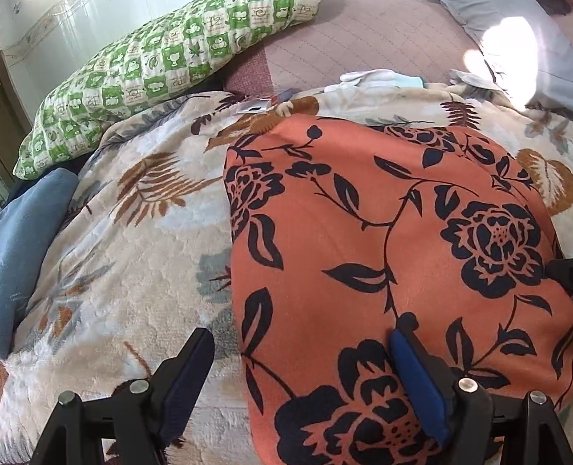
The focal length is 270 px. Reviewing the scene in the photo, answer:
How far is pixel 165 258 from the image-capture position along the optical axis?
0.223 metres

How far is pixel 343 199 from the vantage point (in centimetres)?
15.1

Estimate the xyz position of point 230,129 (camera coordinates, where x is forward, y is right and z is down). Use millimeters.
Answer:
(386, -85, -156)

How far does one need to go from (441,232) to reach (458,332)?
0.187 feet

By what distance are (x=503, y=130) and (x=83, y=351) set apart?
57.2 centimetres

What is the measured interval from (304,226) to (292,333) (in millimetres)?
55

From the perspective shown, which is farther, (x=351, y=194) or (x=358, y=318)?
(x=351, y=194)

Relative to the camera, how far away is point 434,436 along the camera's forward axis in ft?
0.180

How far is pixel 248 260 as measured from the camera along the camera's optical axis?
131mm

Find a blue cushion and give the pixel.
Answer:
[6, 260]

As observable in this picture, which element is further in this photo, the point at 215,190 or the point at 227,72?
the point at 227,72

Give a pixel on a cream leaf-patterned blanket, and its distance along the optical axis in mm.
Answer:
[122, 265], 226 mm

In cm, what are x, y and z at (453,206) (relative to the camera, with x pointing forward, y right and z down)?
(14.2, 9.9, -1.8)

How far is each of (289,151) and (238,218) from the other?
0.066m

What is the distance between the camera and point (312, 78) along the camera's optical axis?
1.464ft

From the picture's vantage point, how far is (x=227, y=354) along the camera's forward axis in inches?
6.09

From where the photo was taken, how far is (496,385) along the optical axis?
0.076m

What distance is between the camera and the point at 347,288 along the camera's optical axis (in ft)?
0.375

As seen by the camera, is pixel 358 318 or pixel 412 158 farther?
pixel 412 158

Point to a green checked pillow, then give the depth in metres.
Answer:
(175, 56), 0.350 metres

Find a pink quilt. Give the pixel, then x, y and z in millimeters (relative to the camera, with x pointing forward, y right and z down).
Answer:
[366,29], at (394, 143, -388)

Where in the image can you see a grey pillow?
(500, 11)
